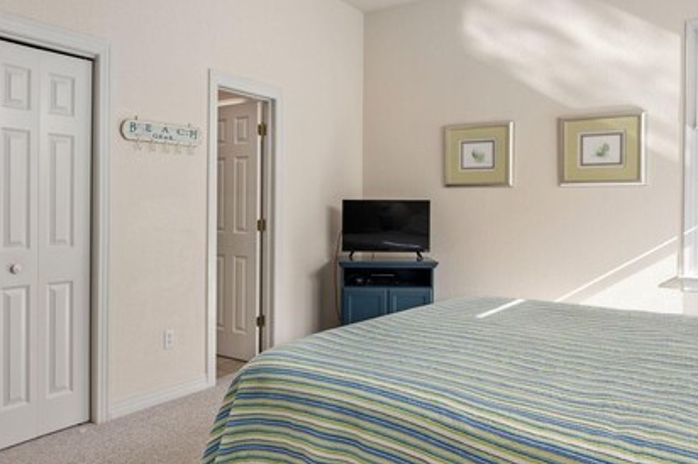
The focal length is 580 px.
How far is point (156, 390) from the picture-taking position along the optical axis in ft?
11.4

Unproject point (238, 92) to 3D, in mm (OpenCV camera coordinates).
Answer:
(-784, -986, 4019)

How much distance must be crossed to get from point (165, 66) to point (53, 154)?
0.90 metres

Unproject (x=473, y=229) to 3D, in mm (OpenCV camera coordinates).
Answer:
(1004, -25, 4781)

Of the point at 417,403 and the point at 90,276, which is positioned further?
the point at 90,276

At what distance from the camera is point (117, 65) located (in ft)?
10.4

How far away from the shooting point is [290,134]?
14.7ft

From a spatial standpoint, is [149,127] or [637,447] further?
[149,127]

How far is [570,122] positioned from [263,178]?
2304 mm

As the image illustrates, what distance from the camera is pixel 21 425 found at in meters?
2.86

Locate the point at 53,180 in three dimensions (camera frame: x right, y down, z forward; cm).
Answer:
(-155, -27, 295)

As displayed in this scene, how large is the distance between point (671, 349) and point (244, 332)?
3178mm

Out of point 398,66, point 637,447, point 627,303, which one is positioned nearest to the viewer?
point 637,447

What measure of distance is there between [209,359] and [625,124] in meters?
3.29

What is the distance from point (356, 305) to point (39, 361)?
2307 mm

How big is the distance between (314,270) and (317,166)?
864 mm

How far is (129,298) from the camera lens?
10.8 feet

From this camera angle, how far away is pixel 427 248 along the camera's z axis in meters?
4.72

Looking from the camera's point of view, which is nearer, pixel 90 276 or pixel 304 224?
pixel 90 276

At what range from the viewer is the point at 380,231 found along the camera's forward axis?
4767 mm

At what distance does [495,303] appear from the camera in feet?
9.52

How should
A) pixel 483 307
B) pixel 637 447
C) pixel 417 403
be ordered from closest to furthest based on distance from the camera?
pixel 637 447
pixel 417 403
pixel 483 307

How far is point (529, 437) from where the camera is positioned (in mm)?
1275
